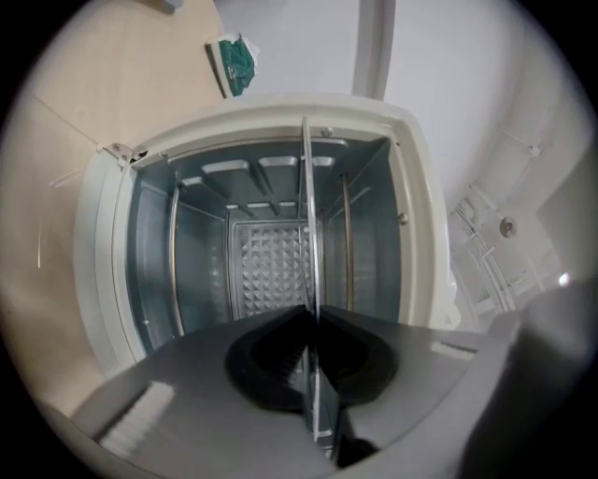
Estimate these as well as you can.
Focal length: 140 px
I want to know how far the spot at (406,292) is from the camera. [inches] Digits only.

2.8

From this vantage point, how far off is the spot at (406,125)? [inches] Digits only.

2.6

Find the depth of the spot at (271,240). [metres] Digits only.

0.308

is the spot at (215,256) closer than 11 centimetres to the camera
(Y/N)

N

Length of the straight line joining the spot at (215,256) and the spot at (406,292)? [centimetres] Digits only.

29.0

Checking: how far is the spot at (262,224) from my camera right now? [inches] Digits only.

12.1

